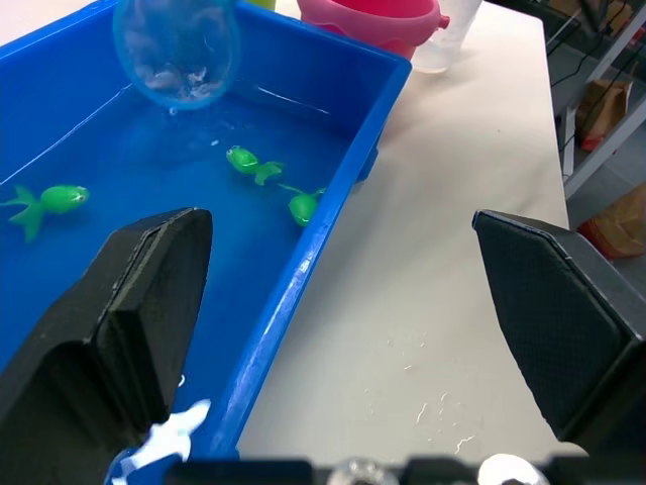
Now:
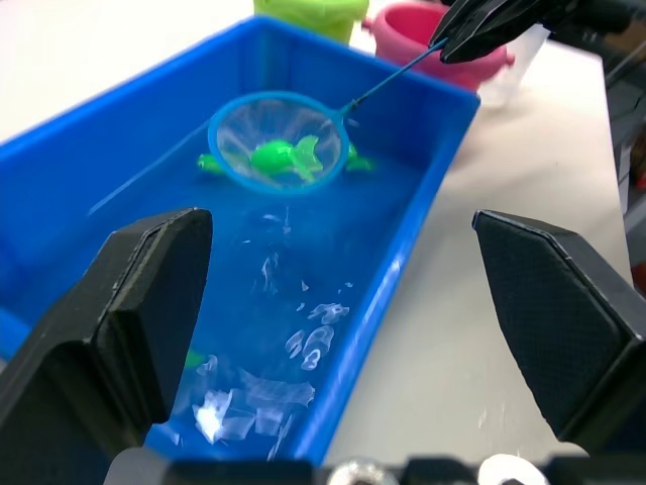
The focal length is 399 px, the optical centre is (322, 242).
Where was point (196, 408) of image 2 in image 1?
hidden
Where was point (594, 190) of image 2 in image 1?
[536, 156]
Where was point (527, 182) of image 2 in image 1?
[469, 151]
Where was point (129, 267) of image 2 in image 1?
on the gripper
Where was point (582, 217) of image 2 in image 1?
[525, 185]
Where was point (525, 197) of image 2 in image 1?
[467, 167]
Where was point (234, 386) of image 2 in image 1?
hidden
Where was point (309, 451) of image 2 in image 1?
hidden
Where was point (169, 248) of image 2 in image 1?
on the gripper
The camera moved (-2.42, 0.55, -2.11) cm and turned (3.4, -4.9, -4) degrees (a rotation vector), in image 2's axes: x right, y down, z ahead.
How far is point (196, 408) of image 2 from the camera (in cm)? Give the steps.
Same point in image 1: hidden, so can't triangulate
Estimated depth ≈ 17.7 cm
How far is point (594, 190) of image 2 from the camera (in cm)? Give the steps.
Same point in image 1: (536, 156)
Lens distortion: small
Corrected for the turn = (536, 156) rotated by (-3.4, 4.9, 4) degrees = (585, 194)
Shift in x = 585 - 594 = -9 px, too small to triangulate
Estimated depth ≈ 38.0 cm
